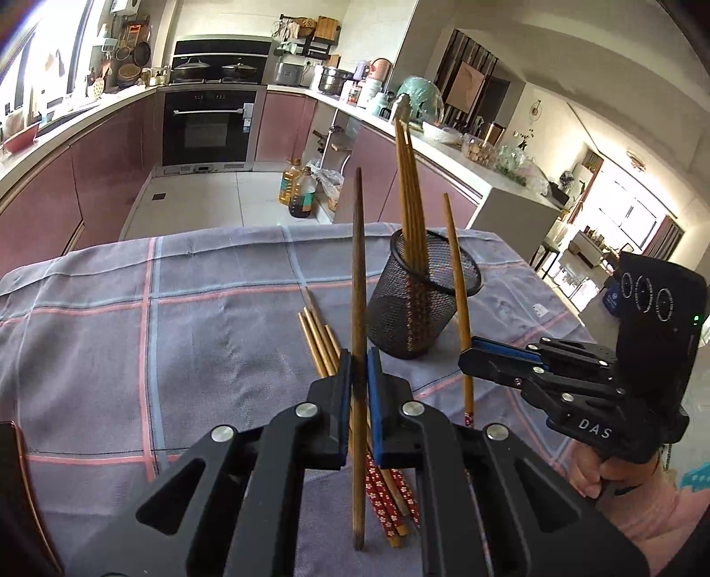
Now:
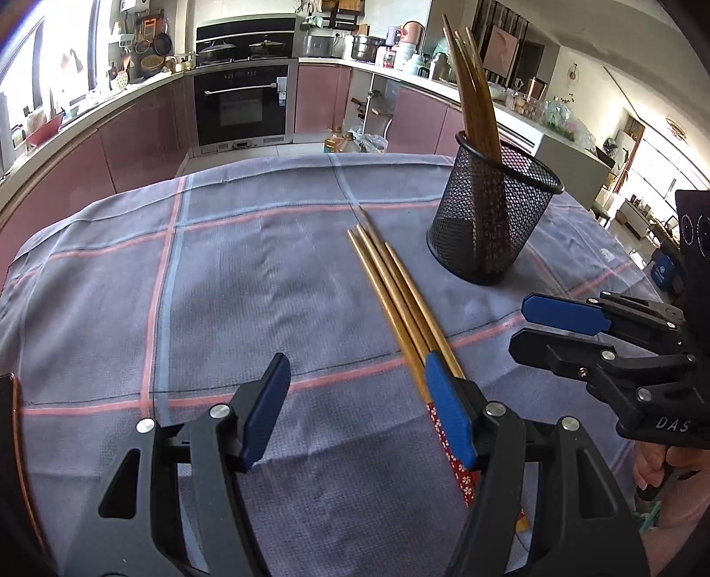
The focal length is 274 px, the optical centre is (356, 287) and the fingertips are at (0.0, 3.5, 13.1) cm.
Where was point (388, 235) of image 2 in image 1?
[330, 315]
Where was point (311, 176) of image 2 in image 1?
[266, 253]
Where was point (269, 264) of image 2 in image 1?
[232, 345]
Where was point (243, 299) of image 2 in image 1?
[214, 376]
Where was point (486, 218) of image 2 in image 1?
[410, 310]
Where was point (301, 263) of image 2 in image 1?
[258, 344]
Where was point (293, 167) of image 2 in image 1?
[251, 242]
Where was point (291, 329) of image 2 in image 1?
[253, 402]
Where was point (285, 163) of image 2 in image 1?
[243, 237]
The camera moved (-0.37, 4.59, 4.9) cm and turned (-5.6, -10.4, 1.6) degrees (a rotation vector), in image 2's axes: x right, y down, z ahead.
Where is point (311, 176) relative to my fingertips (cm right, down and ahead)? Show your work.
Same point in image 1: (266, 253)
Lens distortion: too large to triangulate
Depth by eye ≈ 26.4 cm
Right of the camera ≈ -4.7 cm
Down from the camera ≈ -11.4 cm
From the fingertips = (right, down, depth) - fingertips = (-4.7, -11.4, 26.4) - (0.0, 3.5, 13.1) = (-4.7, -14.9, 13.3) cm
Would closing now pinch that exact spot? no
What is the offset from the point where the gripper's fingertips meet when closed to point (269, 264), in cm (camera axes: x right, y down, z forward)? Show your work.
Same point in image 1: (232, 345)
Lens distortion: too large to triangulate
Depth by eye ≈ 18.5 cm
Right of the camera ≈ -6.1 cm
Down from the camera ≈ -1.6 cm
From the fingertips = (right, down, depth) - fingertips = (-6.1, -1.6, 18.5) - (0.0, 3.5, 13.1) = (-6.1, -5.1, 5.4) cm
Would closing now pinch that exact spot? no
